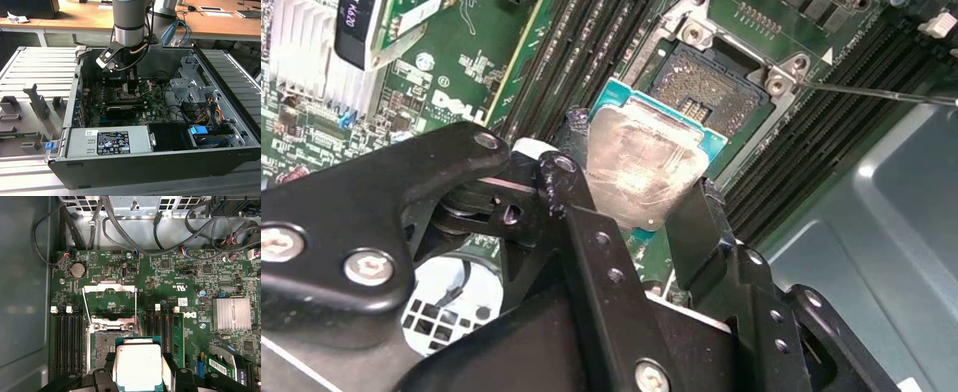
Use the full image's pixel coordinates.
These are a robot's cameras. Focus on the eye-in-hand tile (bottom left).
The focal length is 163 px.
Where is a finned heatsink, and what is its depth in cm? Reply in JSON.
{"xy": [230, 313], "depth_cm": 20.9}
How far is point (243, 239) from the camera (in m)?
0.24
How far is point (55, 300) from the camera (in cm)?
22.7
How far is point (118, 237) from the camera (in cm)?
24.5
